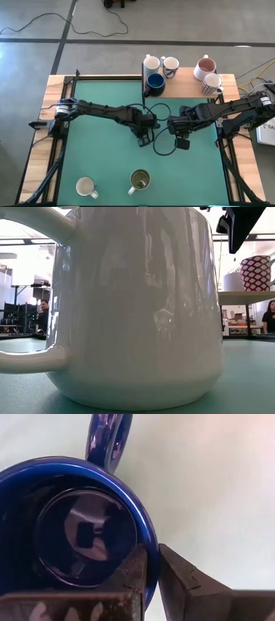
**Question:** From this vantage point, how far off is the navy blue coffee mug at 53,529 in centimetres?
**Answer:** 13.2

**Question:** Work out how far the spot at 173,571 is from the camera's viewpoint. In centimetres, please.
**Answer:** 7.1

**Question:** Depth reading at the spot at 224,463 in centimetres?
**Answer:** 18.0

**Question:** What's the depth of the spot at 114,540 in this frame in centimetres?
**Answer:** 13.4

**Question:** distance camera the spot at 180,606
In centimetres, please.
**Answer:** 6.1

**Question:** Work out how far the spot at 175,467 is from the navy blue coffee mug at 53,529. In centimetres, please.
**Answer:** 12.0

